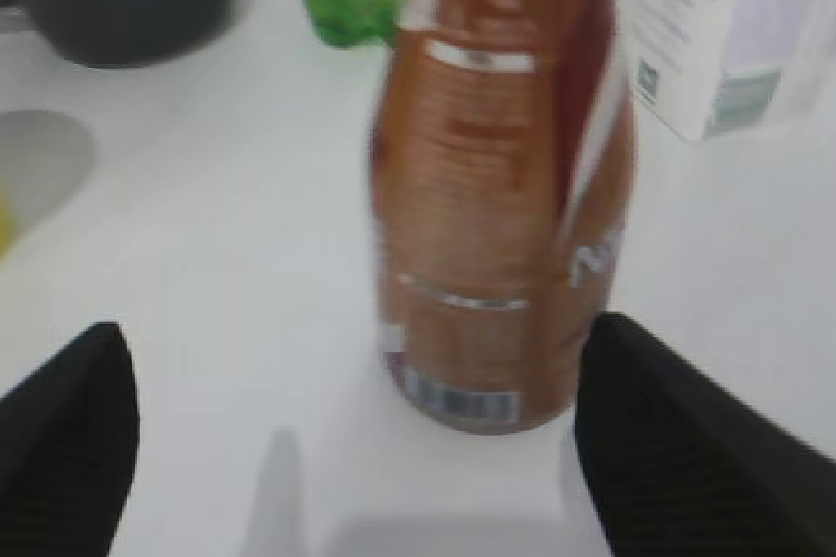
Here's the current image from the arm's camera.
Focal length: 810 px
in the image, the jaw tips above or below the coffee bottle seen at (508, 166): below
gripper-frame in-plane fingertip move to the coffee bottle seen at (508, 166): 2.4 cm right and 2.7 cm up
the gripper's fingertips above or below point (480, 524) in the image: above
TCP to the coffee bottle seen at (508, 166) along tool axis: 2.0 cm
